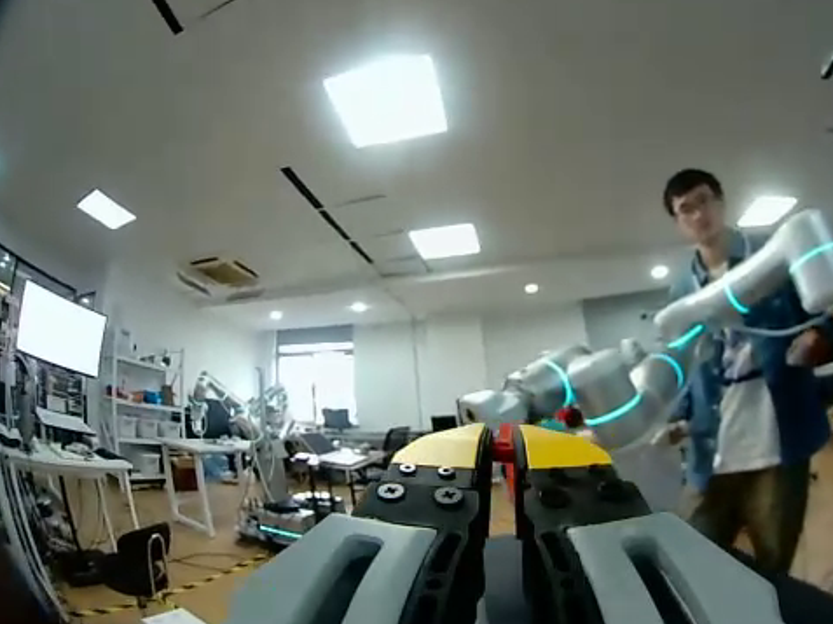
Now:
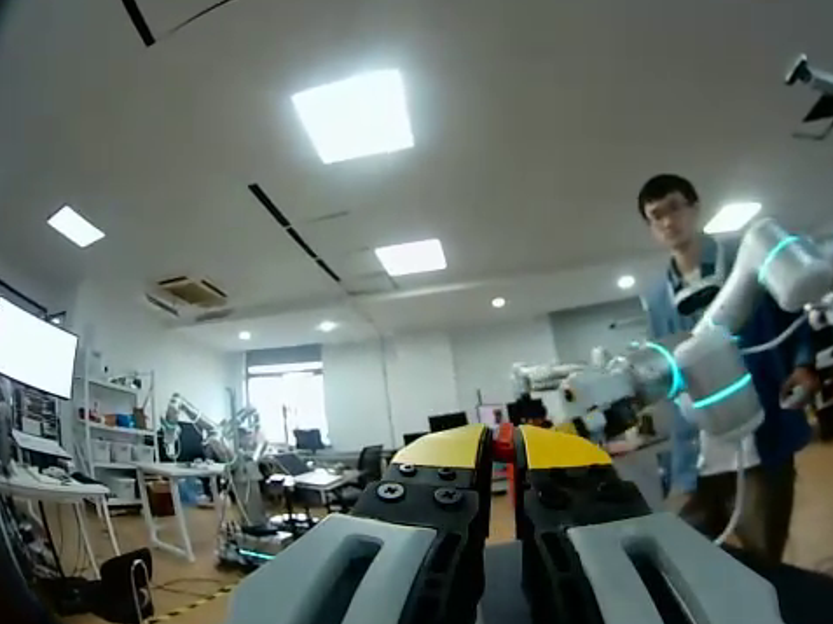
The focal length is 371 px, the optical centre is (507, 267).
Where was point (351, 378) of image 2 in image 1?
[382, 359]
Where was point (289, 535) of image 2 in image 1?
[310, 513]
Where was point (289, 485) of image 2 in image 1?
[313, 463]
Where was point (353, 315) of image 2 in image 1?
[386, 297]
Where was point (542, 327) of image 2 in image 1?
[574, 314]
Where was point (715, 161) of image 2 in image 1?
[750, 153]
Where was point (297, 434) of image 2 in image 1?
[326, 413]
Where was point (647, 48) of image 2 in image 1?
[681, 35]
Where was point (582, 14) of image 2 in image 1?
[615, 1]
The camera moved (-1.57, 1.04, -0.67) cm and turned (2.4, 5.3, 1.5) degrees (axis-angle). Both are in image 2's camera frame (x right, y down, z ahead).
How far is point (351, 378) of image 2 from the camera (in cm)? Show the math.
Match in image 1: (382, 359)
Lens distortion: too large to triangulate
Depth by eye ≈ 492.4 cm
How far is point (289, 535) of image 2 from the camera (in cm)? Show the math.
Match in image 1: (310, 513)
Lens distortion: too large to triangulate
Depth by eye ≈ 169.9 cm
